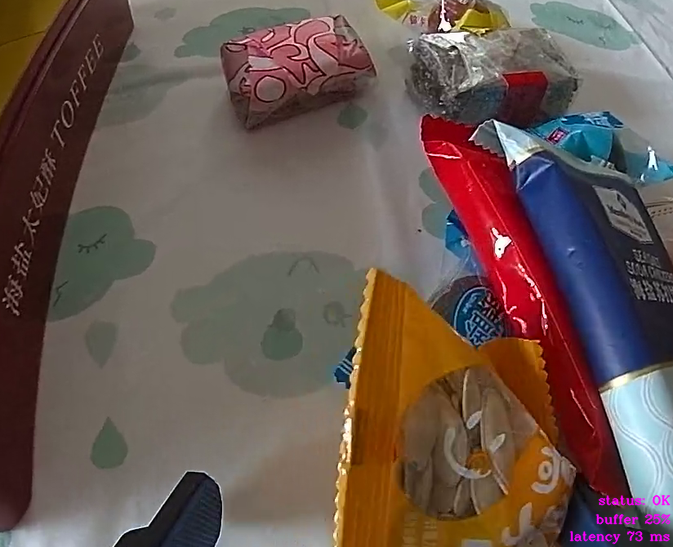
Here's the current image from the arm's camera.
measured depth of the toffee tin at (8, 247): 11.7 centimetres
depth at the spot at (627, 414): 9.0 centimetres
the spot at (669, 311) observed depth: 10.7 centimetres
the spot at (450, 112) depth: 16.3 centimetres
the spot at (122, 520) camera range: 11.3 centimetres
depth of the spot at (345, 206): 16.2 centimetres
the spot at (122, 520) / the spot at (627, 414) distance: 12.6 centimetres
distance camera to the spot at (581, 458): 9.6 centimetres
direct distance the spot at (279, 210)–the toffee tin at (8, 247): 8.4 centimetres
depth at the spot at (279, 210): 16.0 centimetres
